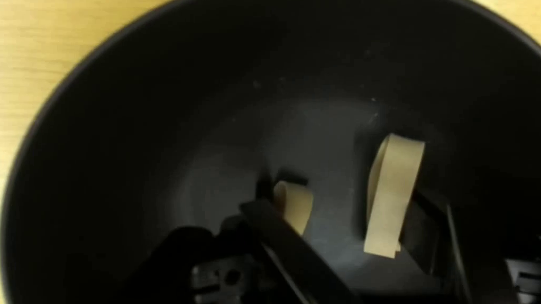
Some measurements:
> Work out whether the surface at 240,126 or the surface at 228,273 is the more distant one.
surface at 240,126
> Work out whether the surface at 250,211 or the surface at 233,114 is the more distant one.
surface at 233,114
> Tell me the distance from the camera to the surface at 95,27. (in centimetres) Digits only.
15.5
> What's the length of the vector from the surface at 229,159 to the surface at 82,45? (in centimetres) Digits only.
7.6
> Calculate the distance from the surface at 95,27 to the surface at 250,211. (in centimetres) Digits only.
9.9
